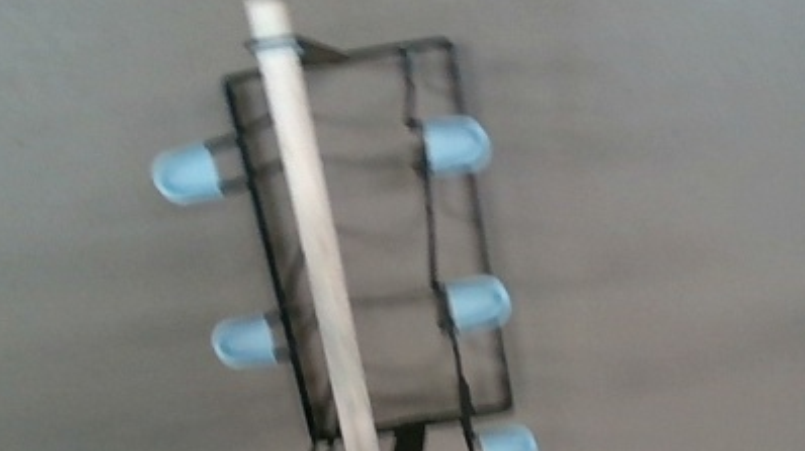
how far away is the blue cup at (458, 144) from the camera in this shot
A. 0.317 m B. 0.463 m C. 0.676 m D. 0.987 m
A. 0.317 m
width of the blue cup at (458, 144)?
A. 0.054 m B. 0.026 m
B. 0.026 m
